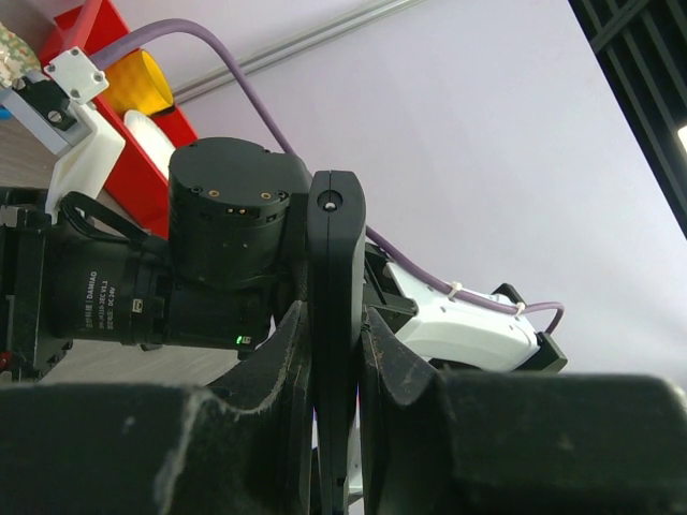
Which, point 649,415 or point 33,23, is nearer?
point 649,415

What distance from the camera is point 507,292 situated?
1.360 ft

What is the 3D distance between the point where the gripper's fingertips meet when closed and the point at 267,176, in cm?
7.5

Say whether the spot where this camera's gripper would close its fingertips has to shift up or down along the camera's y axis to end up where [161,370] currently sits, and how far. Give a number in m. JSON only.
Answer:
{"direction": "down", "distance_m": 0.112}

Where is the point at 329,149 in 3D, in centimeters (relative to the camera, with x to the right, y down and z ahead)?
(-3.4, -23.8, 91.0)

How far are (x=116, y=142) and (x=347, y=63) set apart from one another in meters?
0.790

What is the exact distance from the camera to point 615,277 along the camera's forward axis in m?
0.869

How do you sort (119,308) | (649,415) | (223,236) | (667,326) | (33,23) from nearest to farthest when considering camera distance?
1. (649,415)
2. (223,236)
3. (119,308)
4. (33,23)
5. (667,326)

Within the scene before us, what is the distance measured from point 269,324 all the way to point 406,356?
163 mm

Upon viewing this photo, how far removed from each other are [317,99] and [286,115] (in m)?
0.076

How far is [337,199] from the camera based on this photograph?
0.316 ft

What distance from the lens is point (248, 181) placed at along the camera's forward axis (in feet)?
0.600

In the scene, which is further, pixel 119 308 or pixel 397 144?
pixel 397 144

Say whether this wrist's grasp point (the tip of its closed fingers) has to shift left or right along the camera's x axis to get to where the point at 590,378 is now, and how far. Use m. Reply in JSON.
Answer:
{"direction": "right", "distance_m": 0.024}

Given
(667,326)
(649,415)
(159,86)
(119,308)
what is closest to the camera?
(649,415)

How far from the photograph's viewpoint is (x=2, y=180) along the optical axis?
370mm

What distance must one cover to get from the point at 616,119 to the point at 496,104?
0.825 feet

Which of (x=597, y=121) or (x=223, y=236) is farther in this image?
(x=597, y=121)

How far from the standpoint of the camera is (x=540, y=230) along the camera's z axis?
880 mm

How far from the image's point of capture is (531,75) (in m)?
0.886

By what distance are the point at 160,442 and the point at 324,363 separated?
0.246 feet

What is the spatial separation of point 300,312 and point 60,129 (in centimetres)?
16.4

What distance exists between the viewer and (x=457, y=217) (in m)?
0.893

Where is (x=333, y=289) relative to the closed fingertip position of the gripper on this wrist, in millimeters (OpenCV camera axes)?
(1, -12, -56)

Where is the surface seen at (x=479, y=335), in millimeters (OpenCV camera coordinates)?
(106, 59, 331)

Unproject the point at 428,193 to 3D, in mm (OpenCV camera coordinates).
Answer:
(179, -141, 898)

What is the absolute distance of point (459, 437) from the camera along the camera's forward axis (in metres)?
0.034
